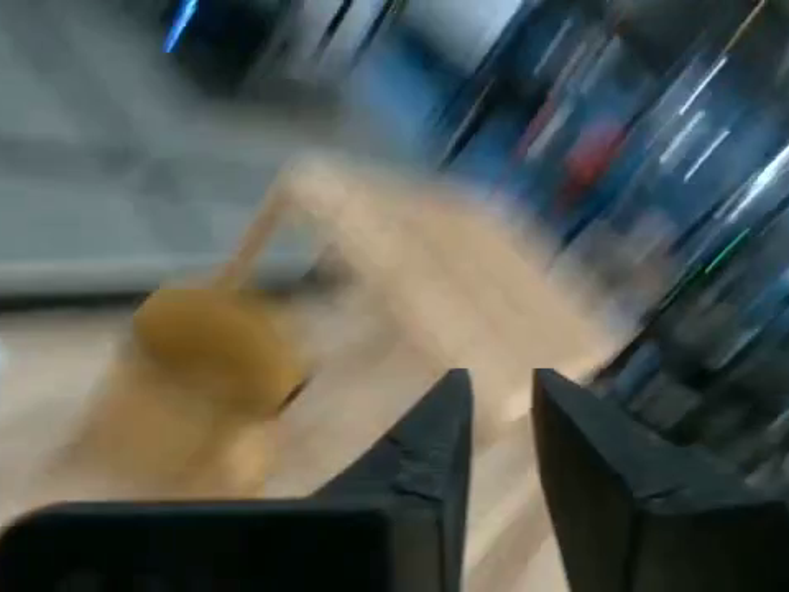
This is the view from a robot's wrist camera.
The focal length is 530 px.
tool tip to the yellow mug @ (219, 336):
261 millimeters
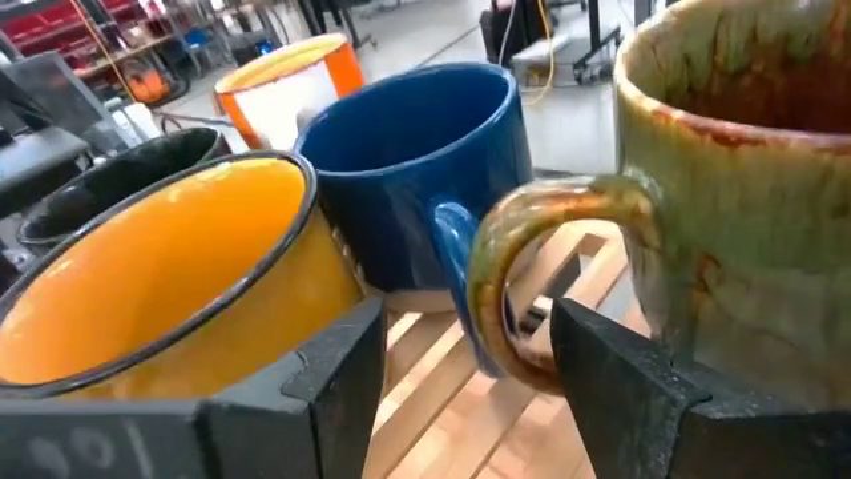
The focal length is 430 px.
tool tip to the olive-brown mug @ (745, 186):
62 millimeters
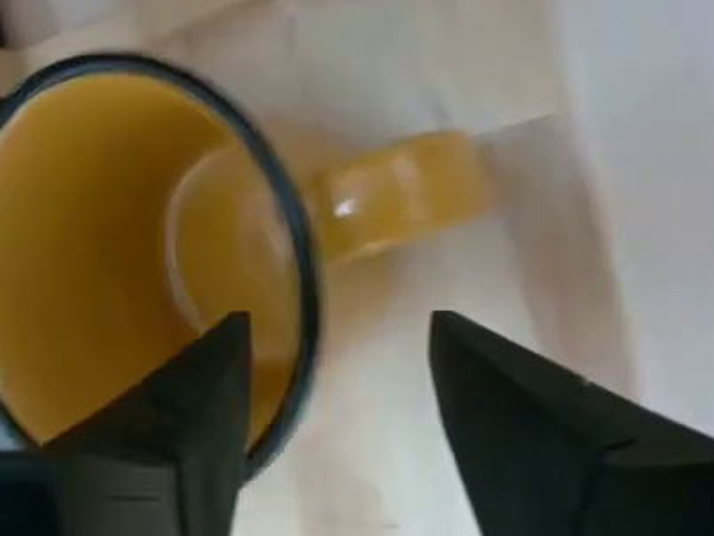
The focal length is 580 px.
tool tip to the yellow mug @ (134, 242):
121 millimeters
